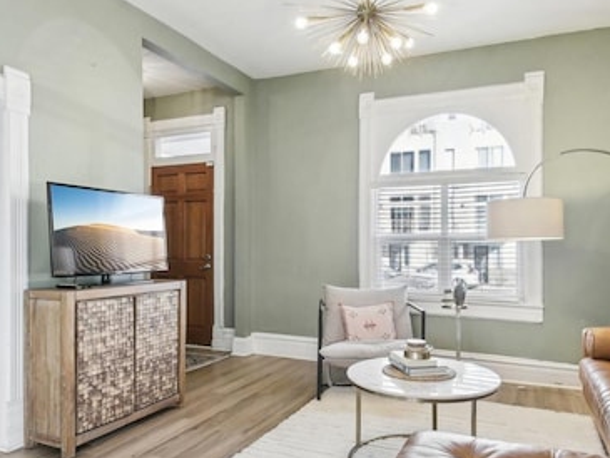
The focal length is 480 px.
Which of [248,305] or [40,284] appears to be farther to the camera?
[248,305]

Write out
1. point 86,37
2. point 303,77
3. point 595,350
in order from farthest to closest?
point 303,77 > point 86,37 > point 595,350

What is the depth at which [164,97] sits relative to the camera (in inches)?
235

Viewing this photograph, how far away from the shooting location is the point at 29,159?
3.02 metres

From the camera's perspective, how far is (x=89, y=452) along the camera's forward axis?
275 centimetres

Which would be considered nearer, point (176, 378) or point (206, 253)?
point (176, 378)

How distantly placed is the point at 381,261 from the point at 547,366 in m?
1.76

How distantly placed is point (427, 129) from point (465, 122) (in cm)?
36

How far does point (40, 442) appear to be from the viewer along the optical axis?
2.78 metres

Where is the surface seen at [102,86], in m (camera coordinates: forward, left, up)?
(3.56, 1.45, 1.02)

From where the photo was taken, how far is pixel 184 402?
3625mm

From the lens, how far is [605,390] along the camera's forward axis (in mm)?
2374

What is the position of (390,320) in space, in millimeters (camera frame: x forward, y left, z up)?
(3973, -721, -775)

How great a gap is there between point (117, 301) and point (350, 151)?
2812 millimetres

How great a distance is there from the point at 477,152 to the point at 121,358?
11.4 feet

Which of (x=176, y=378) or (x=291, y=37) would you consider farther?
(x=291, y=37)

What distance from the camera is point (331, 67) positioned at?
5.03m

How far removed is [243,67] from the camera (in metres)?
5.15

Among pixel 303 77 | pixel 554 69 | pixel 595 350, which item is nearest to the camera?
pixel 595 350

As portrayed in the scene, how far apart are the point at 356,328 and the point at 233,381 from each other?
1222 mm

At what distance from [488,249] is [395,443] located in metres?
2.25

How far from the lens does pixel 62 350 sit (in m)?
2.69

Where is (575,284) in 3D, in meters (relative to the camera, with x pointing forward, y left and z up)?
(4.04, -2.34, -0.49)
